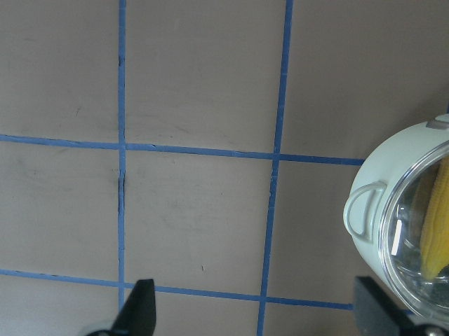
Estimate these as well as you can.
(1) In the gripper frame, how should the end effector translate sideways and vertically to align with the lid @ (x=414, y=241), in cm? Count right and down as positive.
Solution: 24, 7
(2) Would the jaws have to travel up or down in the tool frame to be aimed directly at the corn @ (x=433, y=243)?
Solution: down
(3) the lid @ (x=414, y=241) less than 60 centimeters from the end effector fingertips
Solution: Yes.
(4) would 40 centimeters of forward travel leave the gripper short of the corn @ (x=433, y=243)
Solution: No.
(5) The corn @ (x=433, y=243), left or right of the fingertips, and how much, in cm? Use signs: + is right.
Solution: 26
